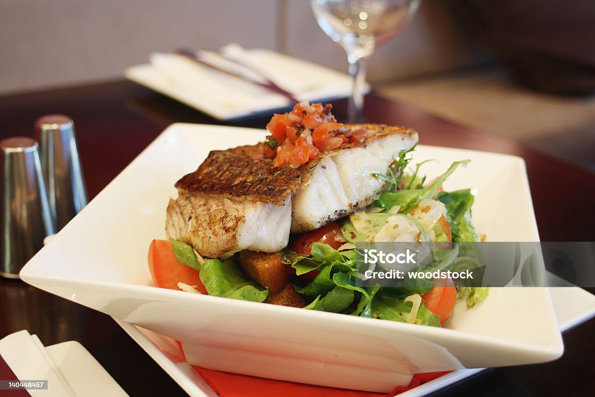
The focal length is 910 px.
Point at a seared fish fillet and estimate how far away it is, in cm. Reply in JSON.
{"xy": [269, 192], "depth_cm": 46.2}
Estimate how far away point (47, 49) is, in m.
1.10
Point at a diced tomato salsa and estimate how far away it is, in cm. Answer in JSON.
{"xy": [305, 133], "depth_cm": 49.7}
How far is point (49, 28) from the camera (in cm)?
109.1
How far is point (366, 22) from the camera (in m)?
0.77
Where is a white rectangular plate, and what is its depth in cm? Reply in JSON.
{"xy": [237, 89], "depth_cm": 81.8}
